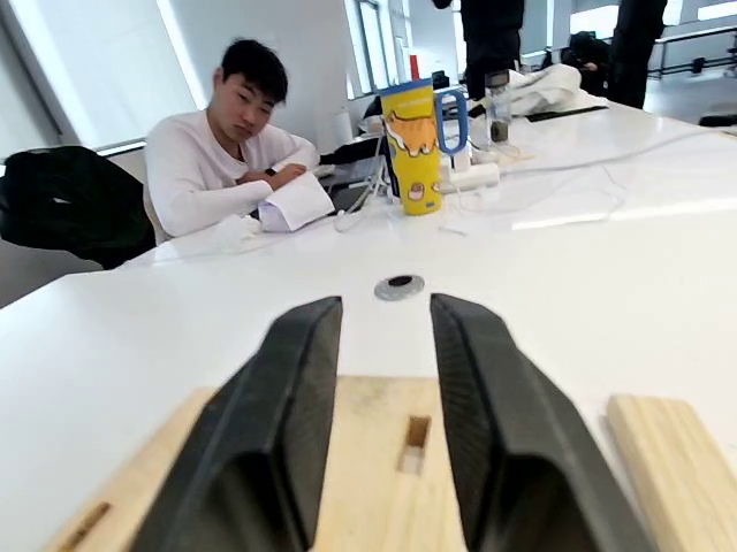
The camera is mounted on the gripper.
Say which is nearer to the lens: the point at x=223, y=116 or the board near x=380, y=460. That would be the board near x=380, y=460.
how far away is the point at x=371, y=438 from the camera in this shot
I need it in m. Roughly 0.197 m from the viewpoint.
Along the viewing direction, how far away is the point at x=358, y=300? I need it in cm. The point at x=358, y=300 sits about 38.8 cm away.
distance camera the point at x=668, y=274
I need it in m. About 0.311 m from the camera.
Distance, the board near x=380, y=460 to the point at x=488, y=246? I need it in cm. About 32.7 cm.
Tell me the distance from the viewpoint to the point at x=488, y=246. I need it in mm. It's about 440 mm away.
